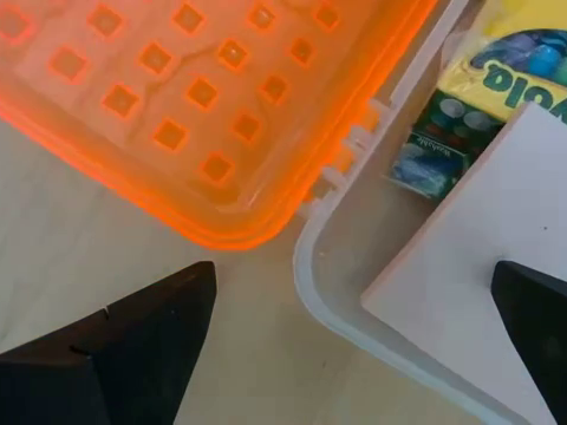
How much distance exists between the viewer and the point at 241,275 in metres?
0.127

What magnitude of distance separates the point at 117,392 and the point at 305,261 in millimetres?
73

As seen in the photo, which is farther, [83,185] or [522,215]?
[83,185]

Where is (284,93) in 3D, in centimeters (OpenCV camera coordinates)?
(0.0, -4.2, 13.5)

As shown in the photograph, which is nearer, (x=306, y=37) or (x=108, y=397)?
(x=108, y=397)

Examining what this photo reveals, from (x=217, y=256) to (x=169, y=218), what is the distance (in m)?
0.020

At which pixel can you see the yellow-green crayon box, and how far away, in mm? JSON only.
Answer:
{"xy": [560, 71], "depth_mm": 107}

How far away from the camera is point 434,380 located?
126 mm

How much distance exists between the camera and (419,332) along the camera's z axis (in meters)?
0.117

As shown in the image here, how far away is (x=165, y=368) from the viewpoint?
0.269 ft

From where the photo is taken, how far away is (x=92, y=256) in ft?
0.407

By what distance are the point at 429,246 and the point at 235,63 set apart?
90 millimetres

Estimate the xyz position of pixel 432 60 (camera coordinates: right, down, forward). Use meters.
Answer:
(0.055, -0.055, 0.135)

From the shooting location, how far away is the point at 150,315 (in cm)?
7.6

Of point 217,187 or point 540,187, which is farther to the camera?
point 217,187

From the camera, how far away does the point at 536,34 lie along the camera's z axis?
0.110 metres

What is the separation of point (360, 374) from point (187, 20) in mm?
135

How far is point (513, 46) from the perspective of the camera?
0.111m
